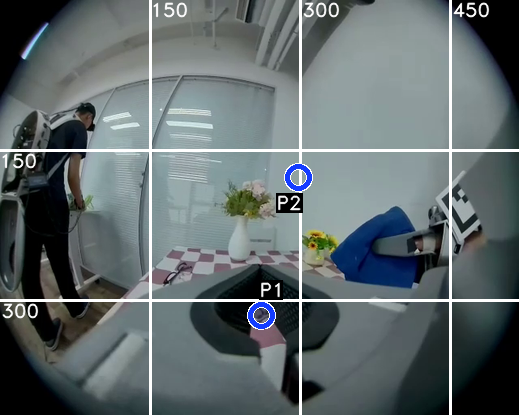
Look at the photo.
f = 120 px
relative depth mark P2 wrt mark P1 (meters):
0.813
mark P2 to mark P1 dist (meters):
0.994
